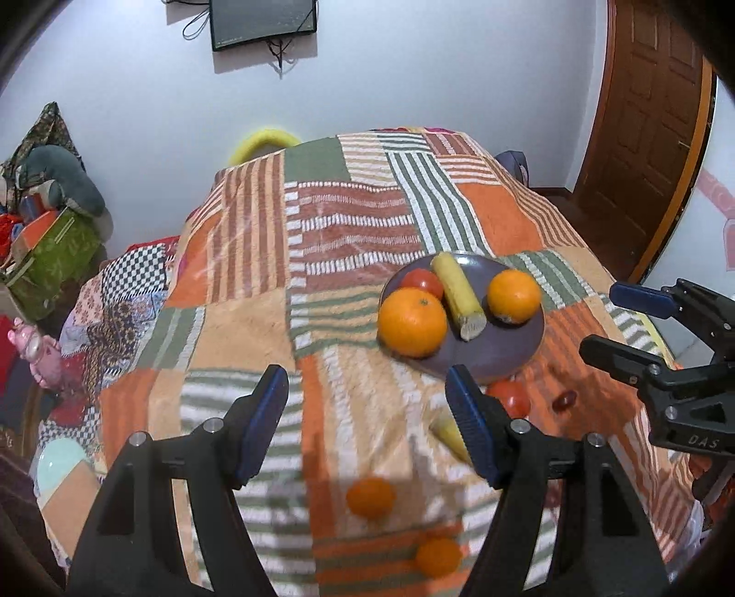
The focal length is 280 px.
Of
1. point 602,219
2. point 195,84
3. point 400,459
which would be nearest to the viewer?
point 400,459

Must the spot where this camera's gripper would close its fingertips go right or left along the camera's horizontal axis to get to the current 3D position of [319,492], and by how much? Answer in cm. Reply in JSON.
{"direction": "left", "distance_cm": 4.0}

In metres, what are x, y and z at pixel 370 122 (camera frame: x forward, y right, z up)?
(1.099, 0.008, 0.780)

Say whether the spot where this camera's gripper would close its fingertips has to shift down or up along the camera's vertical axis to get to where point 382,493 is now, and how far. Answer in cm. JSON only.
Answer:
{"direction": "down", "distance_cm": 10.9}

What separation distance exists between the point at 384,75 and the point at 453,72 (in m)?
0.36

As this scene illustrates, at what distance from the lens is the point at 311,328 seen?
295mm

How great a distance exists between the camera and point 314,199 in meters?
0.40

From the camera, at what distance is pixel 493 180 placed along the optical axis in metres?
0.50

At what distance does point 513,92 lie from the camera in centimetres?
110.0

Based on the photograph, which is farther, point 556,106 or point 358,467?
point 556,106

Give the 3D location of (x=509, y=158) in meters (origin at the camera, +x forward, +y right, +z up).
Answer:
(1.210, 0.732, 0.719)

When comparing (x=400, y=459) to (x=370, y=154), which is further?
(x=370, y=154)

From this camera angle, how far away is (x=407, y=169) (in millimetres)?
489

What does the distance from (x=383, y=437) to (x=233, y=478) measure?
0.582ft

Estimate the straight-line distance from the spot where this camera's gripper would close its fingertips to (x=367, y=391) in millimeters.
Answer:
121

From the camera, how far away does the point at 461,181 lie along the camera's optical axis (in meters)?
0.48

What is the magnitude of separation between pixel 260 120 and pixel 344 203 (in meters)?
0.89

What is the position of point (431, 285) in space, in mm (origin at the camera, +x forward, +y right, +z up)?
(298, 67, 11)

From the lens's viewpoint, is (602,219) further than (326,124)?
Yes

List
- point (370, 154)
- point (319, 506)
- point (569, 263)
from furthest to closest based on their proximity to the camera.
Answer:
point (370, 154), point (569, 263), point (319, 506)

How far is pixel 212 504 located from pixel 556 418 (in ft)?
0.93

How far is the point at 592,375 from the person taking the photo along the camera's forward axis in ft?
0.77

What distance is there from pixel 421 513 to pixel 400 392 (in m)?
0.11

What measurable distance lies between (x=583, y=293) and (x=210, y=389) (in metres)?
0.47

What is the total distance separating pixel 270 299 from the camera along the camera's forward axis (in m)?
0.34

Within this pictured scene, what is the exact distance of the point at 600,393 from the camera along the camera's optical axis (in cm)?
21.8

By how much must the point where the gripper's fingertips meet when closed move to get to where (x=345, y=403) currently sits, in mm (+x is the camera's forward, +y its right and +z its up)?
(111, -20, -62)
